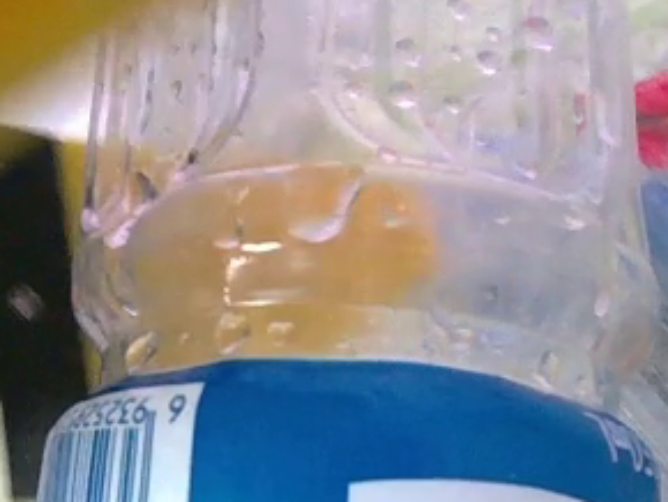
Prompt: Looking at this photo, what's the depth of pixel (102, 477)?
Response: Pixel (102, 477) is at a depth of 2.6 inches.

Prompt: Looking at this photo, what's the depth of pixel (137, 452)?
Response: Pixel (137, 452) is at a depth of 2.5 inches.

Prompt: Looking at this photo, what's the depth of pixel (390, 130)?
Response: Pixel (390, 130) is at a depth of 3.0 inches.

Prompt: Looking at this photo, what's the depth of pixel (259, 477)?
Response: Pixel (259, 477) is at a depth of 2.4 inches.

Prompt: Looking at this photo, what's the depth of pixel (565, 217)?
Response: Pixel (565, 217) is at a depth of 3.1 inches.

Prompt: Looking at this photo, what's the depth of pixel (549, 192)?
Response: Pixel (549, 192) is at a depth of 3.1 inches.

